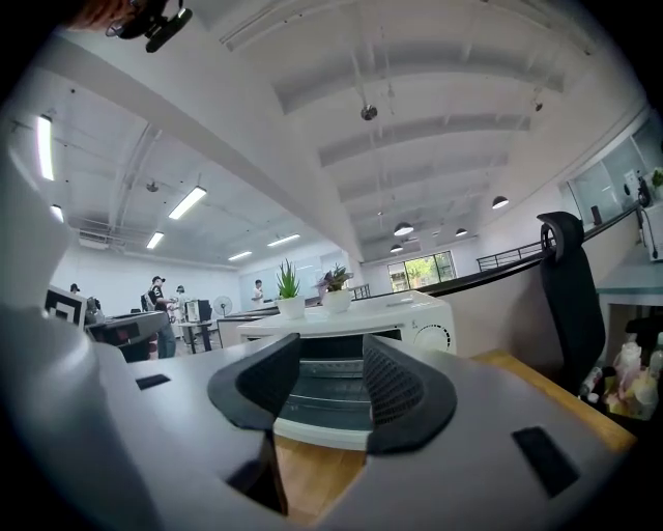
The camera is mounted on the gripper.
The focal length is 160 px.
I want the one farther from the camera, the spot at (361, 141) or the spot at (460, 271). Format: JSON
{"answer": "spot at (460, 271)"}
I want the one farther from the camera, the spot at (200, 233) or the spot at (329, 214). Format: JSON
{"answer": "spot at (200, 233)"}
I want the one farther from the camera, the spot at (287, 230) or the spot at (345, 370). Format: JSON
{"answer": "spot at (287, 230)"}
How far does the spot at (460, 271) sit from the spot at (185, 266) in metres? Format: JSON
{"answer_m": 9.57}
